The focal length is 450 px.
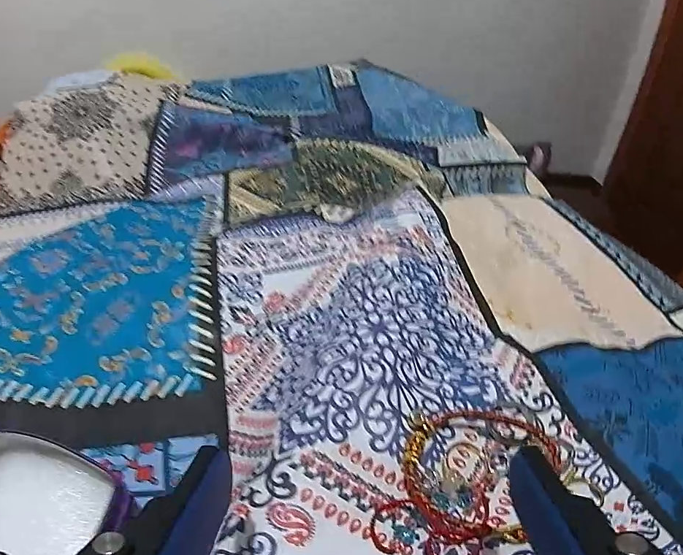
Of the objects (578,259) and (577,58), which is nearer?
(578,259)

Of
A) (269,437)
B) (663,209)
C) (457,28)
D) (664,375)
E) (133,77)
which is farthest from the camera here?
(663,209)

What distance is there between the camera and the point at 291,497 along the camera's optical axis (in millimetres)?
145

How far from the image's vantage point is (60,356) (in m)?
0.233

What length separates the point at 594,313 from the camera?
28.6 cm

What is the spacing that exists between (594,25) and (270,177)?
186.2 centimetres

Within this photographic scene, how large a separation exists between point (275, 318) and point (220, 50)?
1.304 metres

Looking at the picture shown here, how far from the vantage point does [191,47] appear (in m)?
1.233

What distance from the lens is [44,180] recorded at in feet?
1.546

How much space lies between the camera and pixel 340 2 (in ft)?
4.189

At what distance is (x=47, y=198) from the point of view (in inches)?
18.40

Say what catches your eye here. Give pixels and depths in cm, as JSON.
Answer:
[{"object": "patterned bedspread", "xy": [340, 334], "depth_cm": 21.4}]

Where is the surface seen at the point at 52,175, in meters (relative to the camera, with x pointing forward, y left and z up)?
(0.474, 0.364, 0.140)

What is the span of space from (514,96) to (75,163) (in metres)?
1.703

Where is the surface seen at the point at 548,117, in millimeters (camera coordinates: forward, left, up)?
(1793, -914, 754)

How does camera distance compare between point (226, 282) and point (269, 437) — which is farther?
point (226, 282)

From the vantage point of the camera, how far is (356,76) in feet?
2.563

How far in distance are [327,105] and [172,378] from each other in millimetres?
616
